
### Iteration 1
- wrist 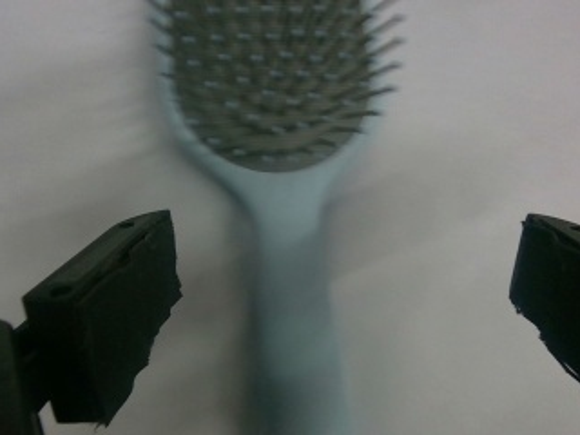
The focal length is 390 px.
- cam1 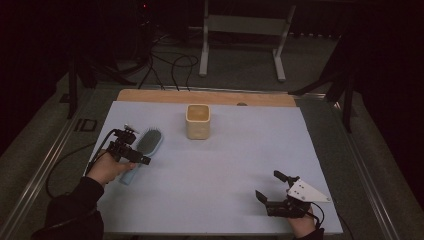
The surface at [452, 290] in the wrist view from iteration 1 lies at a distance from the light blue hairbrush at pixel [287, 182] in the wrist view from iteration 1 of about 0.074 m.

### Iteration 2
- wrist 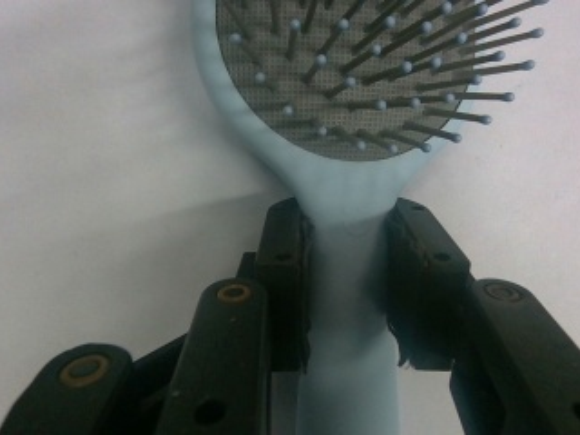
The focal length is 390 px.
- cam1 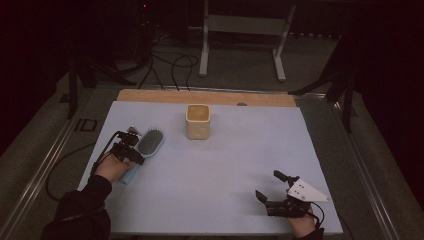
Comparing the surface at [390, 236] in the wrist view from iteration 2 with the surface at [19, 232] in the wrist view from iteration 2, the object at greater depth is the surface at [19, 232] in the wrist view from iteration 2.
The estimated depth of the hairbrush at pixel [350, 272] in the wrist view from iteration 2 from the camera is 0.087 m.
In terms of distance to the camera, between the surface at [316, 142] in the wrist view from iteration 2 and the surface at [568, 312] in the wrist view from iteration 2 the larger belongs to the surface at [568, 312] in the wrist view from iteration 2.
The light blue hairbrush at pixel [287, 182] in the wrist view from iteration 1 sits 0.130 m from the camera.
